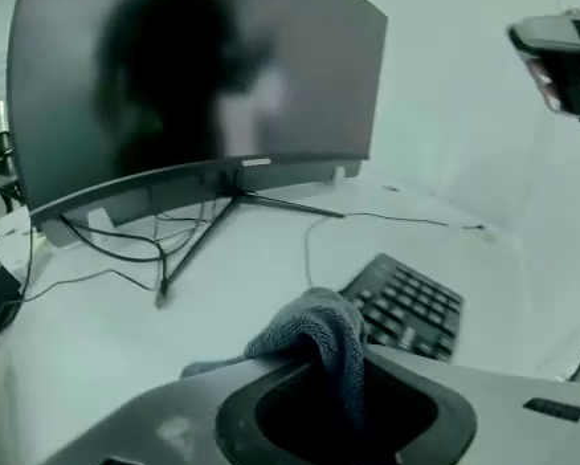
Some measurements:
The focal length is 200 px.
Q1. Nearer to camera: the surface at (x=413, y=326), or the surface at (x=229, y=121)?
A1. the surface at (x=413, y=326)

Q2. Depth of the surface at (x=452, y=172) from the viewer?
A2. 0.555 m

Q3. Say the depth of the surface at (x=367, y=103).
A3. 0.392 m

